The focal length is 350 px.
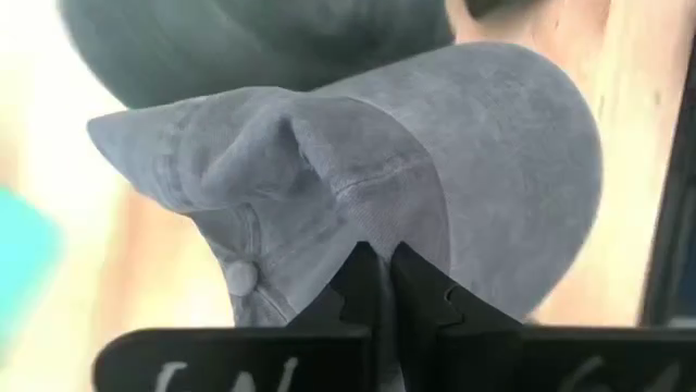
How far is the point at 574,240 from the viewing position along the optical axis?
5.87 inches

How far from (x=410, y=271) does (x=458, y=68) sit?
103 mm

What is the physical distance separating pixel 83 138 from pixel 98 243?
0.214ft

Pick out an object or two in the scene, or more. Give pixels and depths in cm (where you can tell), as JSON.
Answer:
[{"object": "grey-blue hat", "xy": [468, 152], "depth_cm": 12.8}, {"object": "top button", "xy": [241, 277]}]

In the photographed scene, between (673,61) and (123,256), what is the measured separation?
1.211ft

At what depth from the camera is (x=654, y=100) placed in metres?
0.222

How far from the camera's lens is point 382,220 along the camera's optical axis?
0.351 feet

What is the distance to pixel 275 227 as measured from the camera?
0.426 feet

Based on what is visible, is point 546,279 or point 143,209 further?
point 143,209

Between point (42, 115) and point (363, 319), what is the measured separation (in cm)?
25.5

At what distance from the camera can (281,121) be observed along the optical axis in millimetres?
109

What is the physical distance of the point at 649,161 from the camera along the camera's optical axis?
22.2 cm

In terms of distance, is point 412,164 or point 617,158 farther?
point 617,158

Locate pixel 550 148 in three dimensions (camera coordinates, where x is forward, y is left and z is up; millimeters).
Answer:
(142, -81, 21)

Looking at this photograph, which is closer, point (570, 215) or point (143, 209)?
point (570, 215)

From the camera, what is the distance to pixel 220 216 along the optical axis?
0.449 ft

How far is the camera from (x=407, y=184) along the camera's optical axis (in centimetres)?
11.4

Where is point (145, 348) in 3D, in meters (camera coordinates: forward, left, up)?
(0.034, 0.020, -0.015)
